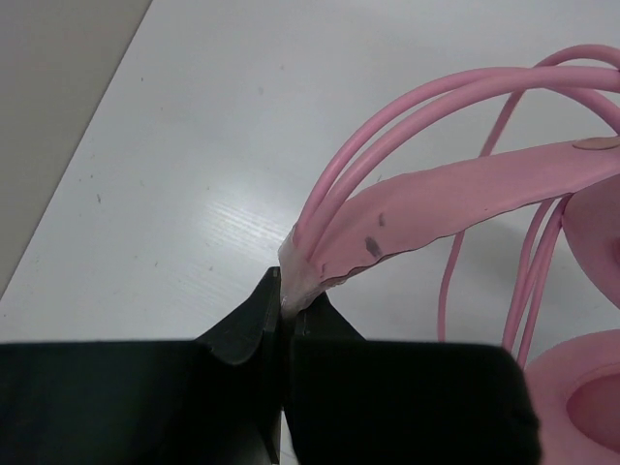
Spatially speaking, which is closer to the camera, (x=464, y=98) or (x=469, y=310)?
(x=464, y=98)

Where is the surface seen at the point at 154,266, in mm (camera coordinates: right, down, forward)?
(-156, 31, 380)

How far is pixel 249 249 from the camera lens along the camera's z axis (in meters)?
0.377

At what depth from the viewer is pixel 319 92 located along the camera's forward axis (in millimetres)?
386

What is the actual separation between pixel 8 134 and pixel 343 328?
376mm

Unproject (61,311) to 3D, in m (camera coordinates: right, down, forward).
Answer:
(-0.252, 0.076, 0.382)

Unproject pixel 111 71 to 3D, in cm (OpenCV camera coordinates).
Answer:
(-21.1, -17.6, 40.1)

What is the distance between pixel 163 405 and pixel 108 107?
44.0 centimetres

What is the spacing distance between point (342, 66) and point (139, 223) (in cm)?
26.1

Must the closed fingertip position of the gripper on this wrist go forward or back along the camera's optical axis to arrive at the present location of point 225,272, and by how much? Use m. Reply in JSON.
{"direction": "forward", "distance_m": 0.227}

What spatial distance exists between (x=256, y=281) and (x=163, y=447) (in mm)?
342

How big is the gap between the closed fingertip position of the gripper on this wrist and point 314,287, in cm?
4.6

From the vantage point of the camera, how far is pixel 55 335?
38.0cm

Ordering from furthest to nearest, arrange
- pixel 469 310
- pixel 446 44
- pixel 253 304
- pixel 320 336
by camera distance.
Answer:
1. pixel 446 44
2. pixel 469 310
3. pixel 253 304
4. pixel 320 336

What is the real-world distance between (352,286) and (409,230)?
0.265 metres

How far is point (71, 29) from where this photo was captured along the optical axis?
0.341 meters

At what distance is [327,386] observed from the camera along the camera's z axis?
0.032m

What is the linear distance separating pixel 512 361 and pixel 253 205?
1.164 feet

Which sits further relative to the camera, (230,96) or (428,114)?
(230,96)

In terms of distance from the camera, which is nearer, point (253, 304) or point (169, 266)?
point (253, 304)

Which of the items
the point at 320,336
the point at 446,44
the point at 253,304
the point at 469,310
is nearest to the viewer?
the point at 320,336

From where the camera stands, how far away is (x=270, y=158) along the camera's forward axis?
0.383m

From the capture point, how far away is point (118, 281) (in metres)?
0.381

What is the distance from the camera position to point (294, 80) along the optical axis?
15.29 inches

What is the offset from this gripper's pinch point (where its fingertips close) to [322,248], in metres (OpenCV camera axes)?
(0.010, -0.013, -0.040)

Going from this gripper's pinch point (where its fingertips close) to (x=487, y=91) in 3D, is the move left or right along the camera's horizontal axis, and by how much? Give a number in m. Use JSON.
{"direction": "right", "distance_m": 0.055}

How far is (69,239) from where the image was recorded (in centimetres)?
38.7
